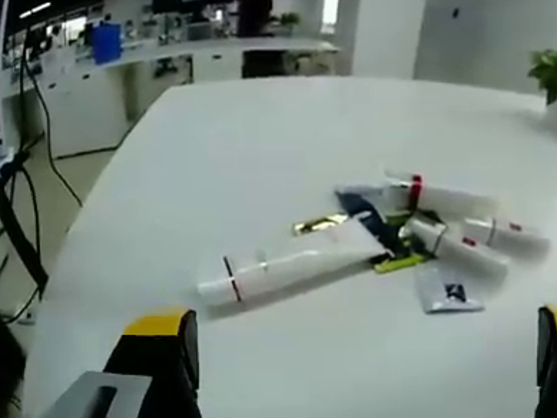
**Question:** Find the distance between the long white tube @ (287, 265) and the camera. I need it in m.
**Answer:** Looks like 0.272m.

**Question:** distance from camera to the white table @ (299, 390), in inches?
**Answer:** About 7.8in.

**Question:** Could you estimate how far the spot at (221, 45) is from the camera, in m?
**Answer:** The depth is 2.396m.

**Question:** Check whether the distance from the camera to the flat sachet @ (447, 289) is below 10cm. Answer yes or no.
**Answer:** No

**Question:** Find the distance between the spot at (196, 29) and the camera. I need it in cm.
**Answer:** Approximately 321.2cm.

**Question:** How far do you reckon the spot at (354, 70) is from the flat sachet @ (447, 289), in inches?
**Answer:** roughly 108.1in

